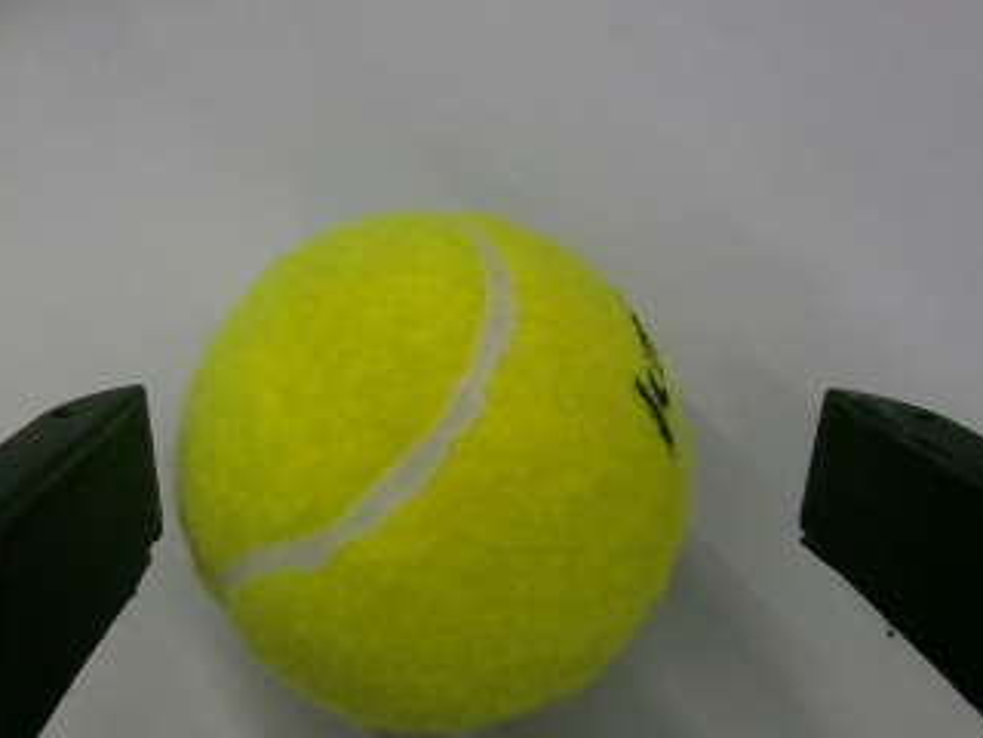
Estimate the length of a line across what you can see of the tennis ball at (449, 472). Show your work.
True span ~ 5.5 cm
Opposite edges: (179, 472), (686, 472)
Span in pixels = 686 - 179 = 507 px
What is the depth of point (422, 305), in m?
0.066
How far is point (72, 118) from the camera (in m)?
0.157
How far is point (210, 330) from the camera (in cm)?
13.7
